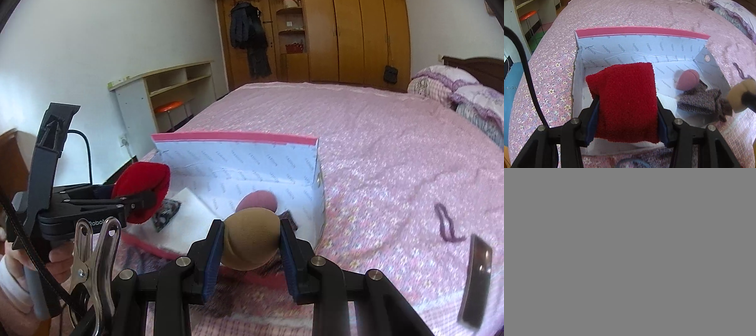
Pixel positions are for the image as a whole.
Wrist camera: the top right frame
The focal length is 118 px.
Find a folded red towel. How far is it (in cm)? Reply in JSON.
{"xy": [626, 102], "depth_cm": 9.4}
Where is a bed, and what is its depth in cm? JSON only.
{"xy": [630, 10], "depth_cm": 55.0}
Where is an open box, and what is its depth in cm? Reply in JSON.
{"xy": [645, 52], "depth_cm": 23.9}
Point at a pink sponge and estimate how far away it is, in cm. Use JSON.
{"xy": [688, 79], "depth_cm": 19.9}
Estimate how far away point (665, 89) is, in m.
0.215
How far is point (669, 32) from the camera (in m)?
0.198
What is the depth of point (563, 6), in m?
2.562
